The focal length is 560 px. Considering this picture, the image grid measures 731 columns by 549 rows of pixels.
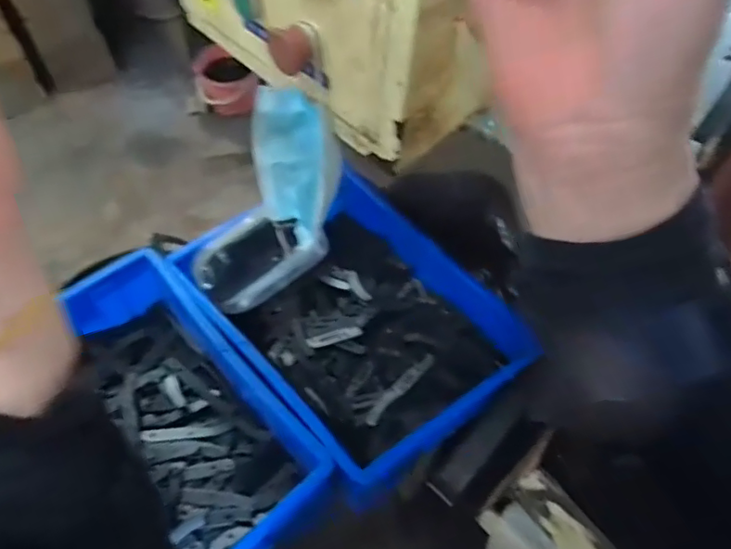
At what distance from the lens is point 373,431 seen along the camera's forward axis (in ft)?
2.323

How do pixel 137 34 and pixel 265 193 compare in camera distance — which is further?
pixel 137 34

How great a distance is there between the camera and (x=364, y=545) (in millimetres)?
1190

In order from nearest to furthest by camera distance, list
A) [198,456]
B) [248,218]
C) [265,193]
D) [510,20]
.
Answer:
[510,20]
[265,193]
[198,456]
[248,218]

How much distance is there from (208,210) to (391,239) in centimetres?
110.1

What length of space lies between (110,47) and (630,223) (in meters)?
2.083

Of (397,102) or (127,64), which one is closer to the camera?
(397,102)

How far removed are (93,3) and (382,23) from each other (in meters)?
1.811

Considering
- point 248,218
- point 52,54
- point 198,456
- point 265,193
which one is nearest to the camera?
point 265,193

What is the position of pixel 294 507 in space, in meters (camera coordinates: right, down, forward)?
(-0.076, 0.249, 0.599)

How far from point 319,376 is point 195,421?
0.561ft

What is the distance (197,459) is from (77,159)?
1.206m

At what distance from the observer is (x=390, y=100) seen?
42.5cm

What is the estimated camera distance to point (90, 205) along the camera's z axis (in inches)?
63.07

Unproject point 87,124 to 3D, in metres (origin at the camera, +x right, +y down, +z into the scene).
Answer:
(-0.787, -0.424, 1.588)

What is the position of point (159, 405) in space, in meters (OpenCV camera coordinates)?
(-0.270, 0.172, 0.735)

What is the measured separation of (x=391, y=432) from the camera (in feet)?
2.306

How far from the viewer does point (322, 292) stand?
82.9 centimetres

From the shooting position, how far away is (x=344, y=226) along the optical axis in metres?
0.909

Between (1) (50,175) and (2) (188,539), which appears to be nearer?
(2) (188,539)

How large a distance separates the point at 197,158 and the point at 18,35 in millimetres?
626

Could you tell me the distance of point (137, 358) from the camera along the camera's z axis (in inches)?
29.78

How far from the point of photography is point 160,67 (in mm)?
1882
